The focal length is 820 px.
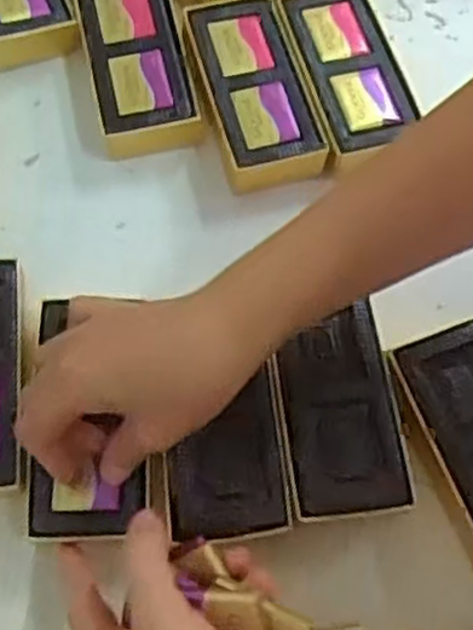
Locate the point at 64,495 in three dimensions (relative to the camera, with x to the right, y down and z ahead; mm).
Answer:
(-81, 84, 393)

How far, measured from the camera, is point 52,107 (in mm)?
482

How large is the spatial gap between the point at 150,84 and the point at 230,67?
1.96 inches

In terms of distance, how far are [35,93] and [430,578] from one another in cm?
34.3

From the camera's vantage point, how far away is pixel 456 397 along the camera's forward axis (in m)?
0.420

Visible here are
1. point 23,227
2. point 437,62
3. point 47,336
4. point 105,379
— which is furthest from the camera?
point 437,62

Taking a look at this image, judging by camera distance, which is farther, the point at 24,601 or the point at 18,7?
the point at 18,7

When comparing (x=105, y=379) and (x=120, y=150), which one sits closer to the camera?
(x=105, y=379)

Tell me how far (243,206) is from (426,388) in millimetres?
140

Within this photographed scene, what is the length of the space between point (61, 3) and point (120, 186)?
119mm

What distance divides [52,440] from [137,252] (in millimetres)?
138

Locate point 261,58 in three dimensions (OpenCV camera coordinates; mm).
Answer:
(15, -150, 472)

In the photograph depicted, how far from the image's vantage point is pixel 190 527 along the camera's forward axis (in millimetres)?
383

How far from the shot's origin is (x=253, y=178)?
46.9 centimetres

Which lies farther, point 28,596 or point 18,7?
point 18,7

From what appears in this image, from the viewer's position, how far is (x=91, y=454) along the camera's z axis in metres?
0.392

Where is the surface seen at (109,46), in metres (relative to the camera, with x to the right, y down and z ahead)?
(-0.074, -0.156, 0.461)

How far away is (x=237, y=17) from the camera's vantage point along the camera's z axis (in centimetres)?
48.0

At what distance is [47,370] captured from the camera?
1.145ft

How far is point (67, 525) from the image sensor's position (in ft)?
1.268

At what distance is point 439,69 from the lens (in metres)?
0.512

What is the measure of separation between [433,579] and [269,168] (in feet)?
0.744

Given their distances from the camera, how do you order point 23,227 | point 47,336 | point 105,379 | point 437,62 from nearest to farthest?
point 105,379
point 47,336
point 23,227
point 437,62
